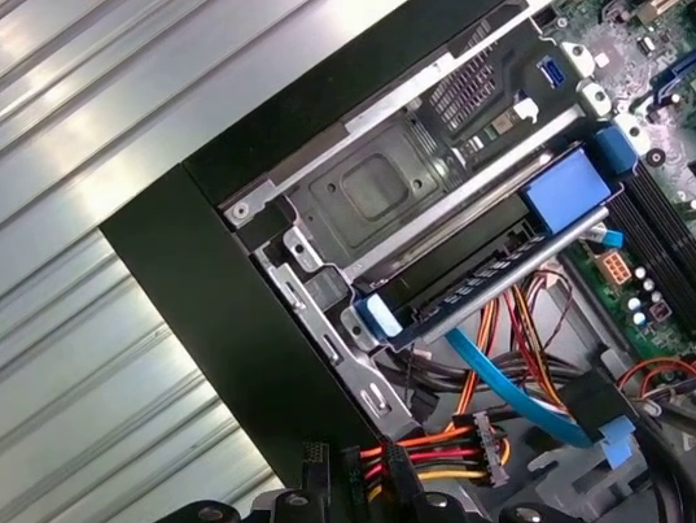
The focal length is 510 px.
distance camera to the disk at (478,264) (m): 0.194
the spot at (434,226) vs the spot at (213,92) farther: spot at (213,92)
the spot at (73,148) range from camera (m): 0.336
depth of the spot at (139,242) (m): 0.168
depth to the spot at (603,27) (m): 0.334
